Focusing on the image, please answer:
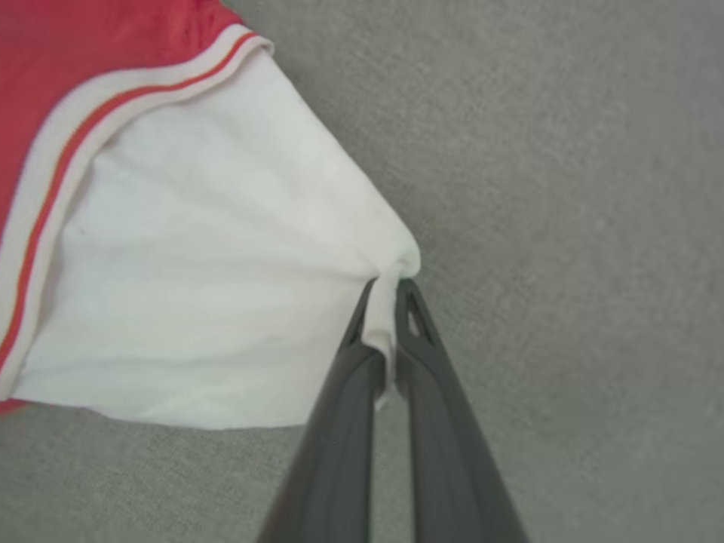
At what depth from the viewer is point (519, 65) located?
16.3 centimetres

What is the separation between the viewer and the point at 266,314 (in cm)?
14.9

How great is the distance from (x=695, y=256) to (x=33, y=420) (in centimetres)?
31.3

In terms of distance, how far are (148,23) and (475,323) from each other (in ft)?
0.611

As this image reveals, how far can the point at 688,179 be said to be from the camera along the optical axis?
16.9cm

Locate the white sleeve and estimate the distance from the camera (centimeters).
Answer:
[206, 248], 14.9 centimeters

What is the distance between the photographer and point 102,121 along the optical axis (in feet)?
0.482

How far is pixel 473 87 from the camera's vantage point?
0.160 meters

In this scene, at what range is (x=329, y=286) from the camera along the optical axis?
0.484 feet

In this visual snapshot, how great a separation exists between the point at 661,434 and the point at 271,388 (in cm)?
18.9

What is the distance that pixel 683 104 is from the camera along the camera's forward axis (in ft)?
0.560

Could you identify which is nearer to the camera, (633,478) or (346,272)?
(346,272)

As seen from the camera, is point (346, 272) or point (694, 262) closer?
point (346, 272)

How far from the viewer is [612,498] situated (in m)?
0.168

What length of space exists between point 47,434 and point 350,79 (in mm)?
197

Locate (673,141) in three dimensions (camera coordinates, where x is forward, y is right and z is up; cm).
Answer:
(16.9, 15.6, 6.5)

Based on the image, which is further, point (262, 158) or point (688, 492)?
point (688, 492)

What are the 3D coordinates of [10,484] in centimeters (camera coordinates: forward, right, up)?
(16.0, -15.3, -9.3)
